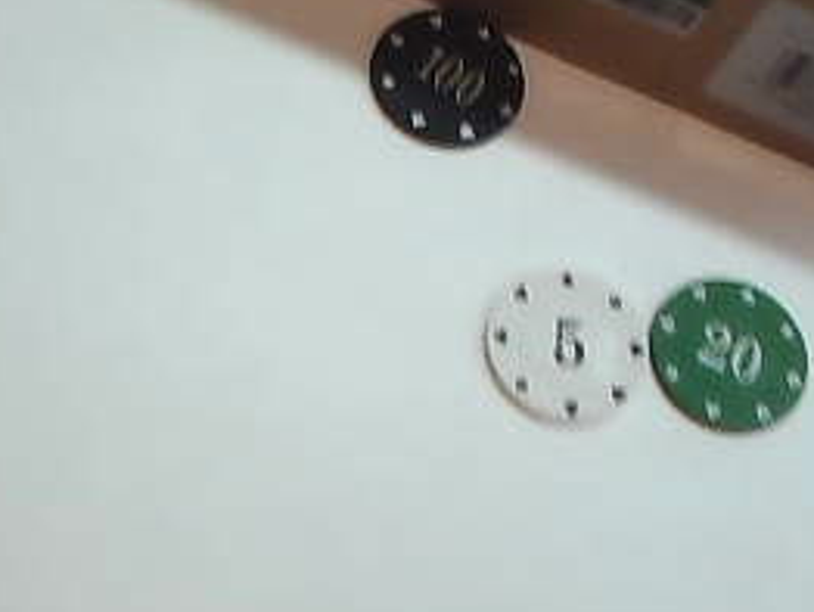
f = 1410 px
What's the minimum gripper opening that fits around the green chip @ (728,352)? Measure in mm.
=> 39 millimeters
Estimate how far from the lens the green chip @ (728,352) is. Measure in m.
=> 0.331 meters
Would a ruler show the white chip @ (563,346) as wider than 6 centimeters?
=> nope
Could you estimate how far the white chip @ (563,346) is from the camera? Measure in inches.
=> 12.7 inches
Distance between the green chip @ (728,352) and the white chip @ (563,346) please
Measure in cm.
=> 4.0 centimeters
